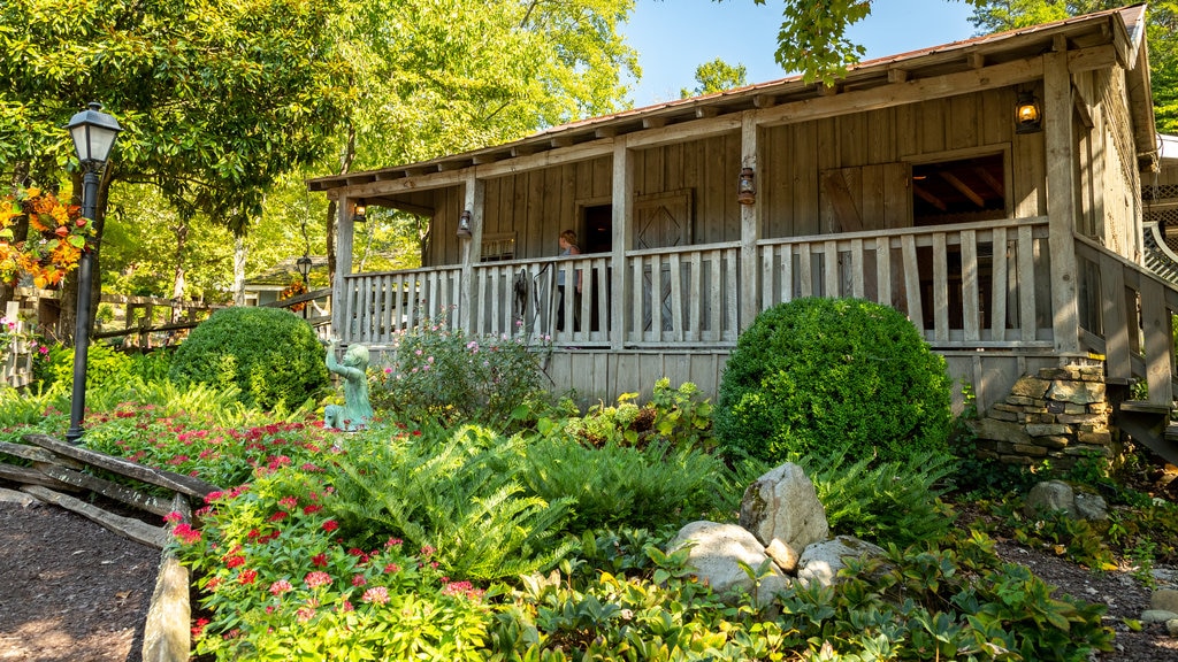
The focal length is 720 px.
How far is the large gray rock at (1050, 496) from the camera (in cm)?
498.8
